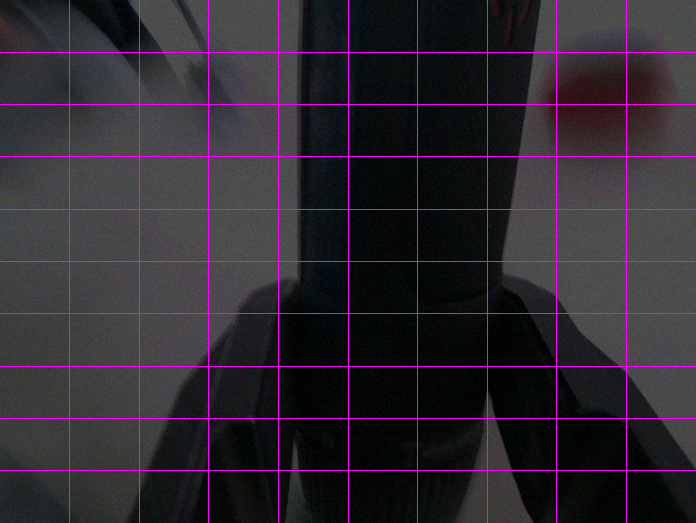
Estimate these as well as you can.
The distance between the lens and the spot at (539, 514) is 0.07 m.
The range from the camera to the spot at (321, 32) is 0.06 m.
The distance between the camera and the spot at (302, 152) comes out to 0.07 m.
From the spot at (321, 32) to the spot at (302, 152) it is 0.02 m.
